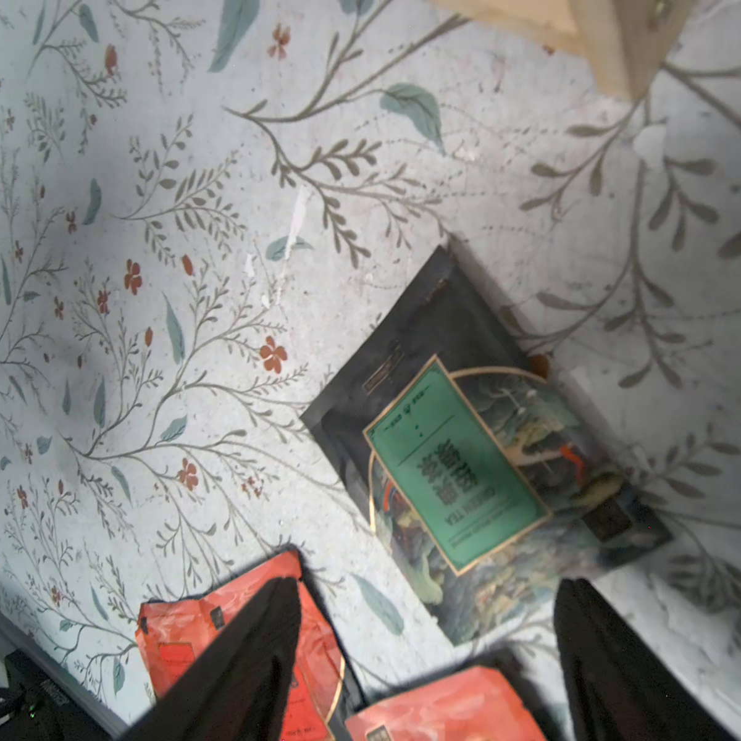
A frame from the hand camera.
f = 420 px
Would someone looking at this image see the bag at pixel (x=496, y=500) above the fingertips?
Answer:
yes
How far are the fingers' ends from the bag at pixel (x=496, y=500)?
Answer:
around 1.2 inches
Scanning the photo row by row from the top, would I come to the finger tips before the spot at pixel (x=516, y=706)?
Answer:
yes
